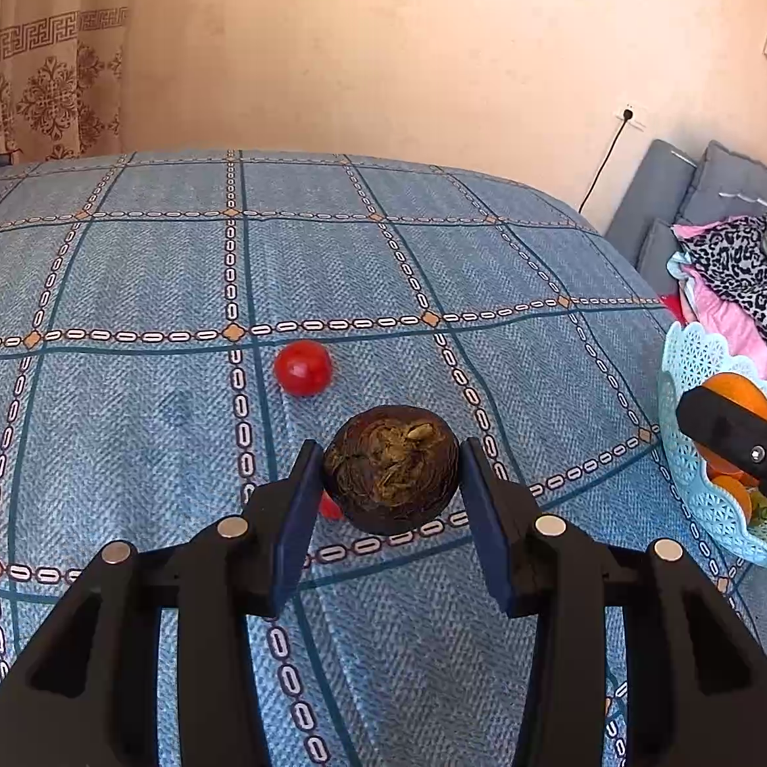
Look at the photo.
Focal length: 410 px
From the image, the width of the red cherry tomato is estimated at three centimetres.
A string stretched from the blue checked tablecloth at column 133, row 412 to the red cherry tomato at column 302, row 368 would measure nine centimetres.
